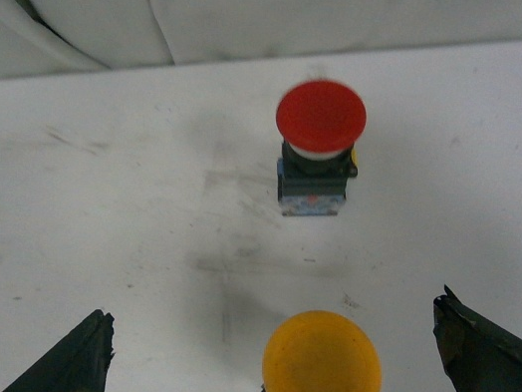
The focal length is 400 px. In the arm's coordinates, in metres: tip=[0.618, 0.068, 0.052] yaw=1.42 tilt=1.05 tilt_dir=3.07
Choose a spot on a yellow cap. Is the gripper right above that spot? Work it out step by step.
Yellow cap: at (322, 372)
Spot straight below the gripper: (260, 346)
Offset right in the image ~ 0.019 m
Offset up in the image ~ -0.008 m
Image right, in the arm's axes = (cos(yaw), sin(yaw)) = (cos(1.42), sin(1.42)) = (0.150, 0.989)
Image up, in the arm's axes = (-sin(yaw), cos(yaw)) = (-0.989, 0.150)
Move = offset right * image right + offset up * image up = 0.019 * (0.150, 0.989) + (-0.008) * (-0.989, 0.150) = (0.011, 0.018) m
New position = tip + move = (0.618, 0.068) + (0.011, 0.018) = (0.629, 0.086) m
Length of the move = sqrt(0.011**2 + 0.018**2) = 0.021 m
Lined up (within 0.02 m)? 0.021 >= 0.02, so no
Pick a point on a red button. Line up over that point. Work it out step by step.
Red button: at (319, 143)
Spot straight below the gripper: (260, 346)
Offset right in the image ~ 0.027 m
Offset up in the image ~ 0.081 m
Image right, in the arm's axes = (cos(yaw), sin(yaw)) = (cos(1.42), sin(1.42)) = (0.150, 0.989)
Image up, in the arm's axes = (-sin(yaw), cos(yaw)) = (-0.989, 0.150)
Move = offset right * image right + offset up * image up = 0.027 * (0.150, 0.989) + 0.081 * (-0.989, 0.150) = (-0.076, 0.039) m
New position = tip + move = (0.618, 0.068) + (-0.076, 0.039) = (0.542, 0.107) m
Length of the move = sqrt((-0.076)**2 + 0.039**2) = 0.085 m
Lined up before moving (within 0.02 m)? 0.085 >= 0.02, so no
